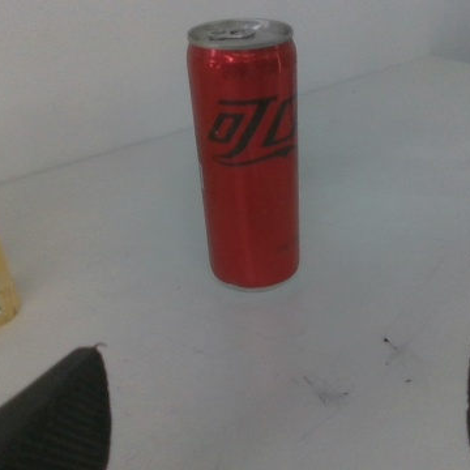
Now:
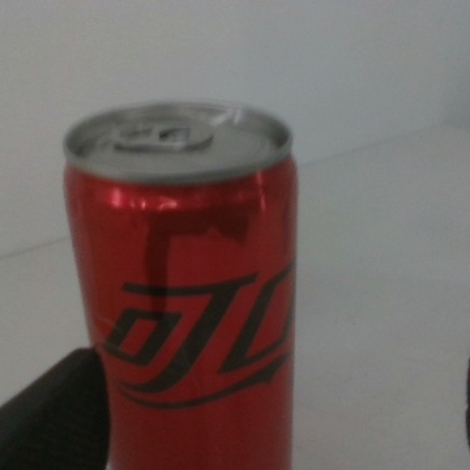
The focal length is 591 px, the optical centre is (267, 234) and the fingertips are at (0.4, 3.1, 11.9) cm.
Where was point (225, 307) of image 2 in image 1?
[263, 111]
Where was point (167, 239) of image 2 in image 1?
[236, 77]
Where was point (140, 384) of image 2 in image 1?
[224, 153]
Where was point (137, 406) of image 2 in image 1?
[223, 166]
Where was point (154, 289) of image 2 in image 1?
[231, 102]
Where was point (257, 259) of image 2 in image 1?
[277, 89]
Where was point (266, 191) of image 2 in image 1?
[281, 60]
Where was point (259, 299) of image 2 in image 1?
[278, 110]
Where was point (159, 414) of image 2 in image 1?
[233, 170]
